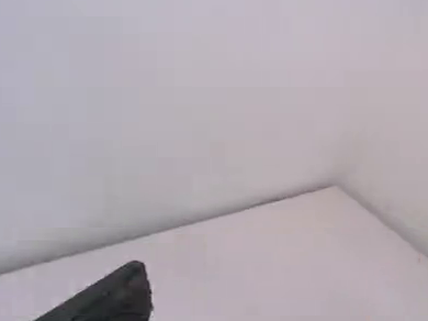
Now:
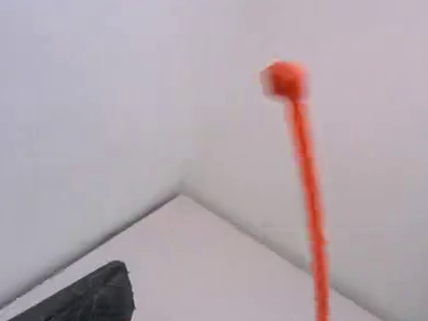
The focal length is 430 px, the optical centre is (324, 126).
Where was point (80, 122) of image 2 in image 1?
[265, 67]
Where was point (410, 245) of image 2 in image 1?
out of view
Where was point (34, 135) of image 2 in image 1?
[232, 64]
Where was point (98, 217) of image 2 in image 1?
[265, 174]
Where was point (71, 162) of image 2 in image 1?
[254, 104]
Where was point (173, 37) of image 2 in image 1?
[345, 10]
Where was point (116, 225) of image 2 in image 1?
[278, 192]
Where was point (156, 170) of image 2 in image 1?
[316, 148]
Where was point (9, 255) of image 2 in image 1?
[199, 176]
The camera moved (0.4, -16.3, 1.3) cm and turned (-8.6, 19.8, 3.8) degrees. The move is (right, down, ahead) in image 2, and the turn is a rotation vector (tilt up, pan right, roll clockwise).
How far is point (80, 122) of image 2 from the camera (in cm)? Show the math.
Match in image 1: (265, 67)
Lens distortion: small
With the camera's turn undone = (265, 67) rotated by (8.6, -19.8, -3.8) degrees = (87, -3)
Disparity in y = -3 − 122 = -125 px
Pixels from centre = -3 − 126 = -129 px
Depth = (focal length × move down − pixels from centre × move ahead) / disparity = (430 × (-16.3) − (-129) × 1.3) / (-125) = (-7009 − (-167.7)) / (-125) = -6841.3 / (-125) = 54.7 cm
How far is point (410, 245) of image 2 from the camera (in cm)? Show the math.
Match in image 1: out of view, so can't triangulate
Estimated depth ≈ 91.4 cm
